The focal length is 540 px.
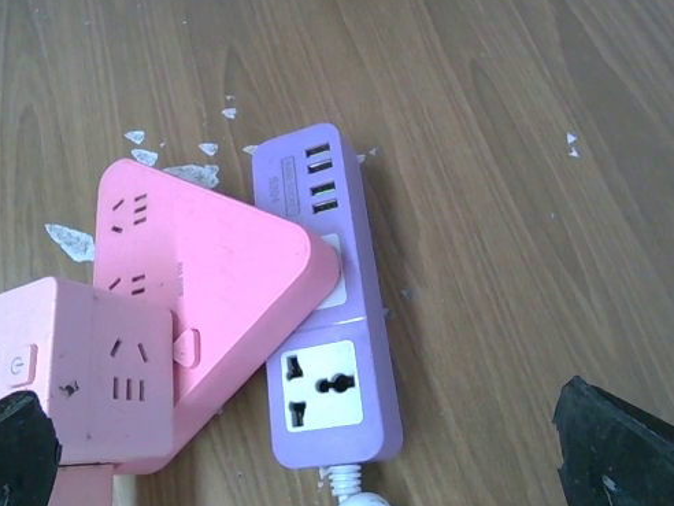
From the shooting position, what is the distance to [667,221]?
296 mm

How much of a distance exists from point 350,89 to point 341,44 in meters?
0.037

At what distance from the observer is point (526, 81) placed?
0.331 metres

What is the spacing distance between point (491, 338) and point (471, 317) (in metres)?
0.013

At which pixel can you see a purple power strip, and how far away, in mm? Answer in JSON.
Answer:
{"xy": [343, 327], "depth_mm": 231}

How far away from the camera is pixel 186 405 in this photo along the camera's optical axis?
215mm

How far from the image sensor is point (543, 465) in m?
0.251

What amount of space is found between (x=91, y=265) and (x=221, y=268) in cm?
10.4

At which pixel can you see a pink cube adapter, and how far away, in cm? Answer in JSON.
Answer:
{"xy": [55, 369], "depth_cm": 16.5}

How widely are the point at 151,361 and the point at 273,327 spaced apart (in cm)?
4.9

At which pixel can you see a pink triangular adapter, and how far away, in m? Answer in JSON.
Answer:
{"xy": [200, 268], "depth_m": 0.228}

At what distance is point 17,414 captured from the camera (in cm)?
8.1

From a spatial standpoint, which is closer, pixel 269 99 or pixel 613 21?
pixel 269 99

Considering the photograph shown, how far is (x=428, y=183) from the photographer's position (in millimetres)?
304

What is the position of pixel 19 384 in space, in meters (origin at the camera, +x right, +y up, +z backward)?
(-0.101, -0.042, -0.164)

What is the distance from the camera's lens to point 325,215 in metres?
0.251

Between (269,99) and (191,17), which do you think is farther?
(191,17)

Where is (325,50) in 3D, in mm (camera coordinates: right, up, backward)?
(-8, 130, -339)

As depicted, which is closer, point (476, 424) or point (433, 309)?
point (476, 424)

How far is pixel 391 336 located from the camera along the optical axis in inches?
10.69
